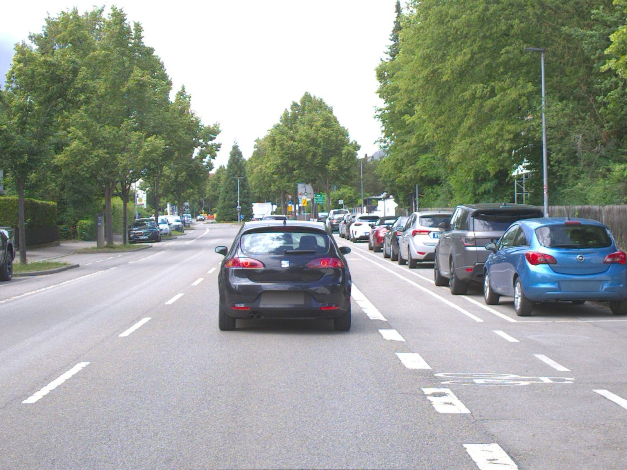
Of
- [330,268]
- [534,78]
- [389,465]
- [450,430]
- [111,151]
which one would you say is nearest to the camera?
[389,465]

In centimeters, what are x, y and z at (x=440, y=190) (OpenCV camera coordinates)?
(720, -251, 7603)

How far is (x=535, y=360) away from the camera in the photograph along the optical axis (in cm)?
1438

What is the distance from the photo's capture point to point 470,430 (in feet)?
31.4

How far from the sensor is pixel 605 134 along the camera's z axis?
38922 millimetres

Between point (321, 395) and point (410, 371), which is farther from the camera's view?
point (410, 371)

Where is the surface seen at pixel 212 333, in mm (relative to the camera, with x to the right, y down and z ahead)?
(-1301, 1255, 17272)

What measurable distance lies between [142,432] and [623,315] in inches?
484

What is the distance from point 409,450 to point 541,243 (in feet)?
38.0

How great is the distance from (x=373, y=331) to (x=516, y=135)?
24.6 meters

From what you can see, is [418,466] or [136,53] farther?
[136,53]

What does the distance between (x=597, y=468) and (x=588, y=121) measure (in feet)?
107

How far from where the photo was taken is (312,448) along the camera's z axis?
8899 mm

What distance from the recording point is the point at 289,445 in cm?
887

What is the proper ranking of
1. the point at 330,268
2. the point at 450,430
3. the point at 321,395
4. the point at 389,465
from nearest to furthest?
the point at 389,465 → the point at 450,430 → the point at 321,395 → the point at 330,268

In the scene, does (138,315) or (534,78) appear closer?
(138,315)

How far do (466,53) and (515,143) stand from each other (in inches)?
159

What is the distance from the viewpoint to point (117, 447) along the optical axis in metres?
8.83

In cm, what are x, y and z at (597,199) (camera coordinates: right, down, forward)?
(793, -98, 3756)

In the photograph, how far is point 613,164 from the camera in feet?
124

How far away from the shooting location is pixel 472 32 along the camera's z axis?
42427 millimetres

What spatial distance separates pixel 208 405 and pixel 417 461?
2782 millimetres

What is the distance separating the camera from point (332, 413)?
33.9ft
